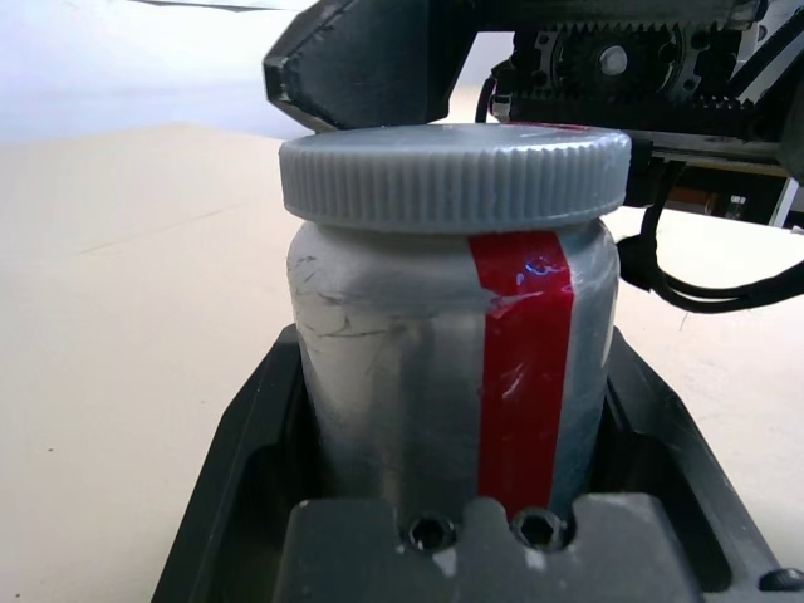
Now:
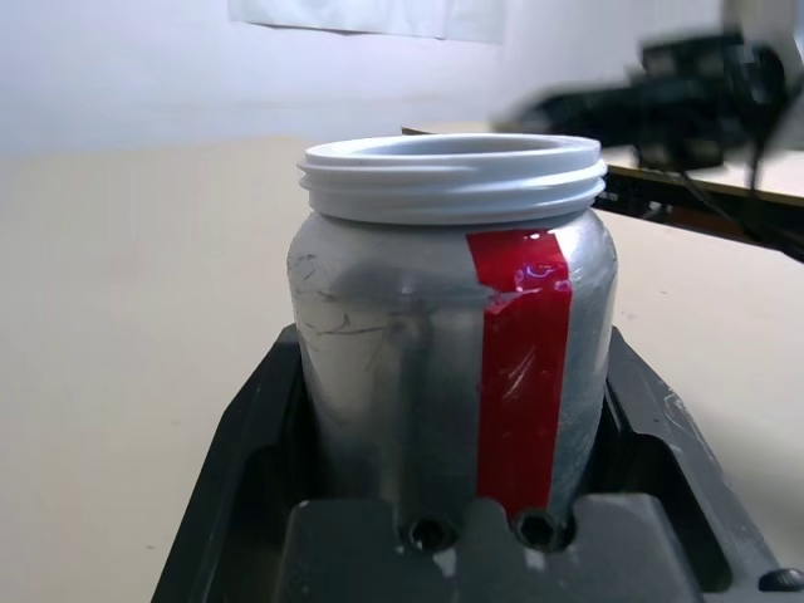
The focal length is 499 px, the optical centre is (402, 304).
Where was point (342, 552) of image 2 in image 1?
on the gripper
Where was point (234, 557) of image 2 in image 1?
on the gripper
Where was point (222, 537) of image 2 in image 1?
on the gripper
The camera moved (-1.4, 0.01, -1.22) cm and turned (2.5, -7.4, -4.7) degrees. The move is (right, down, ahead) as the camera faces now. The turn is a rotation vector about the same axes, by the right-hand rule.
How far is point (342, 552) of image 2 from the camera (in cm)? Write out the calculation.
Same point in image 1: it moves with the camera, so can't triangulate
Depth by eye ≈ 5.8 cm
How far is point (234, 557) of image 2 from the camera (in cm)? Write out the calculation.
Same point in image 1: it moves with the camera, so can't triangulate
Depth by eye ≈ 6.8 cm
